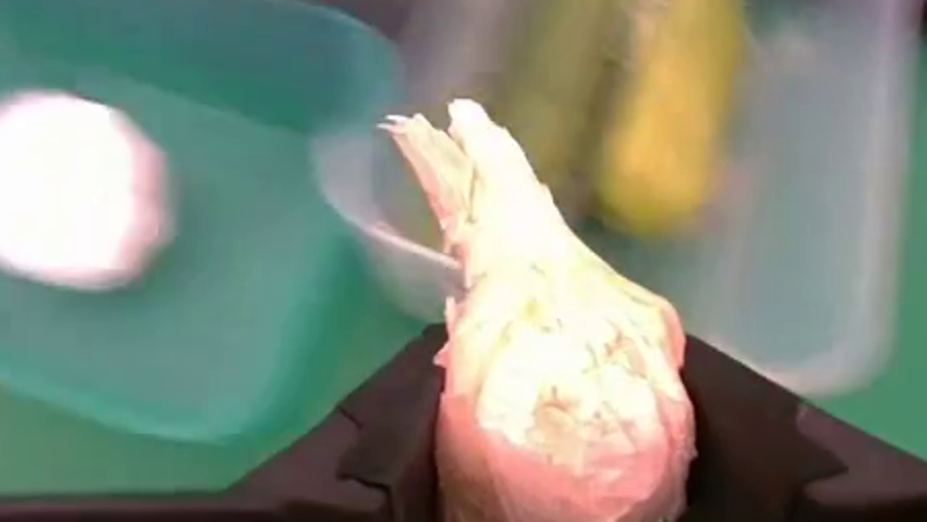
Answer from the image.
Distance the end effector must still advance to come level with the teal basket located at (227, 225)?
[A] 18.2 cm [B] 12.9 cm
B
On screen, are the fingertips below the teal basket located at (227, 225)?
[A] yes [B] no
A
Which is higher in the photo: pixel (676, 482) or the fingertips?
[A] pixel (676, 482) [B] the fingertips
B
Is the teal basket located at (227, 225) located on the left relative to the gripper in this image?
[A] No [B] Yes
B
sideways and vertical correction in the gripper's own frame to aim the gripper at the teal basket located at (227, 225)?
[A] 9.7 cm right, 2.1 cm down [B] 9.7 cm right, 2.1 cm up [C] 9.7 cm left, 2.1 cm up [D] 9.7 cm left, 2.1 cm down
D
